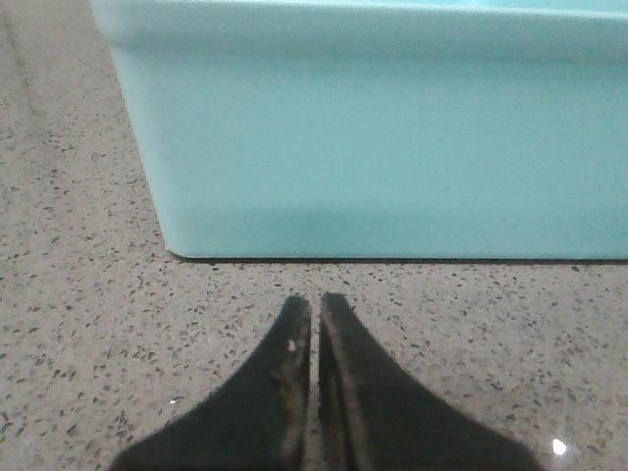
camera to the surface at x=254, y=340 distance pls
I'd say 16.8 centimeters.
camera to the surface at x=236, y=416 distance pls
I'd say 6.3 centimeters.
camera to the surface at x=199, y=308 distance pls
I'd say 17.8 centimeters.
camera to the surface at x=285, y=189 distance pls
I'd say 17.5 centimeters.
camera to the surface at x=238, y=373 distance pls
I'd say 7.7 centimeters.
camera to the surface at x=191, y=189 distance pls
I'd say 17.2 centimeters.
